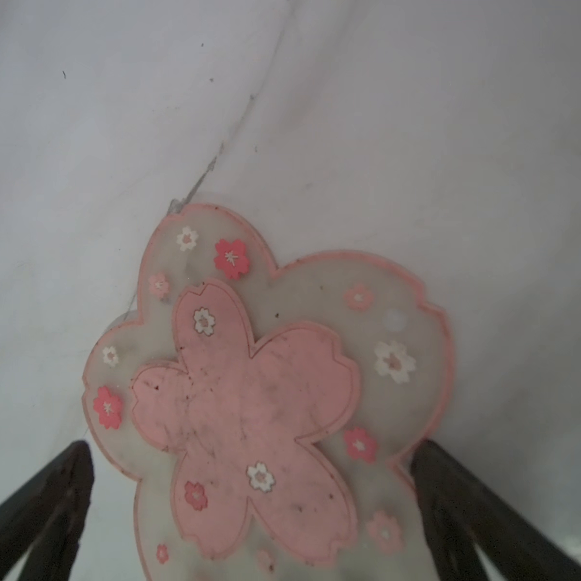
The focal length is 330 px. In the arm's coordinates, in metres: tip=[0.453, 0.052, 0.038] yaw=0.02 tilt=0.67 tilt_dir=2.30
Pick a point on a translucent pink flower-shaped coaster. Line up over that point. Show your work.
Translucent pink flower-shaped coaster: at (266, 396)
Going straight down, the gripper lands at: (275, 426)
Gap right in the picture ≈ -0.003 m
Gap up in the picture ≈ 0.009 m
Picture right, in the arm's axes = (cos(yaw), sin(yaw)) = (cos(0.02), sin(0.02)) = (1.000, 0.020)
Picture up, in the arm's axes = (-sin(yaw), cos(yaw)) = (-0.020, 1.000)
Move = gap right × picture right + gap up × picture up = -0.003 × (1.000, 0.020) + 0.009 × (-0.020, 1.000) = (-0.003, 0.009) m
New position = tip + move = (0.453, 0.052) + (-0.003, 0.009) = (0.450, 0.061) m
Distance to move = √((-0.003)² + 0.009²) = 0.009 m
Lined up before the move (within 0.02 m)? 0.009 < 0.02, so yes
